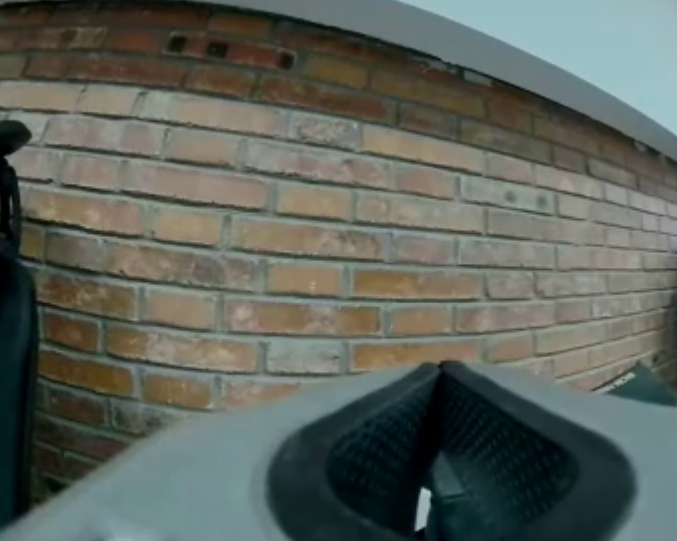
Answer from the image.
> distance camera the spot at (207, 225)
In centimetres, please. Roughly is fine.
45
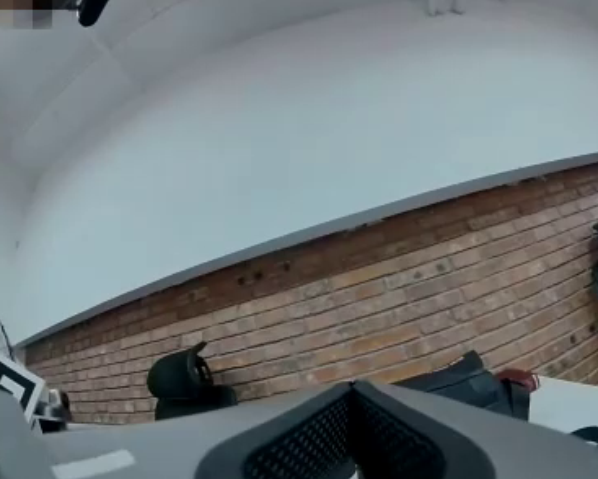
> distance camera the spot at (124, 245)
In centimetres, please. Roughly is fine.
106
